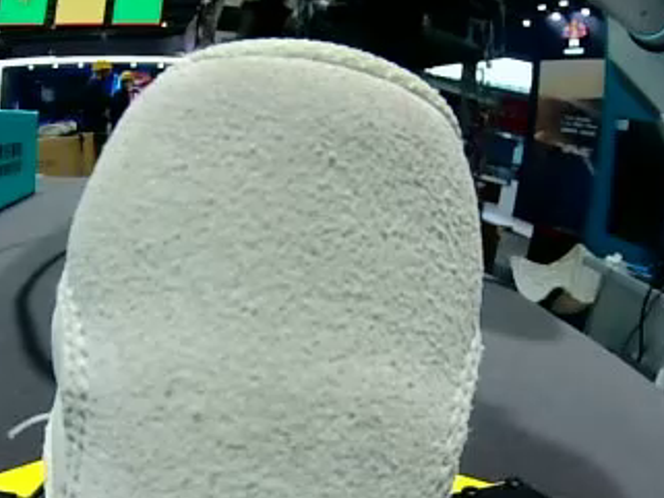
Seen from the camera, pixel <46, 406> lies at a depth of 0.146 meters.
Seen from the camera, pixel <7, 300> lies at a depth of 0.229 meters.
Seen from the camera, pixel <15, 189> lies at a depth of 0.512 meters.
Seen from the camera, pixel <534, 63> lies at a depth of 3.739 meters.
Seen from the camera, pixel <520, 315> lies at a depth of 0.381 meters.
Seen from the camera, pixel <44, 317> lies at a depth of 0.219 meters.
